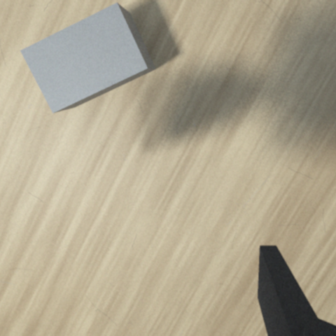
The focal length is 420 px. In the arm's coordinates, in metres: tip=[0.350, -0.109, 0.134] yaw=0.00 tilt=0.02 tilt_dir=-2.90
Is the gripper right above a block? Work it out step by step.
Block: pixel (88, 58)
Going straight down, the gripper lands at: (154, 171)
Error right in the picture ≈ -0.030 m
Error up in the picture ≈ 0.073 m
Picture right, in the arm's axes = (cos(yaw), sin(yaw)) = (cos(0.00), sin(0.00)) = (1.000, 0.000)
Picture up, in the arm's axes = (-sin(yaw), cos(yaw)) = (0.000, 1.000)
Move = error right · picture right + error up · picture up = -0.030 · (1.000, 0.000) + 0.073 · (0.000, 1.000) = (-0.030, 0.073) m
New position = tip + move = (0.350, -0.109) + (-0.030, 0.073) = (0.320, -0.036) m
Distance to move = √((-0.030)² + 0.073²) = 0.079 m
Lined up (within 0.02 m)? 0.079 ≥ 0.02, so no
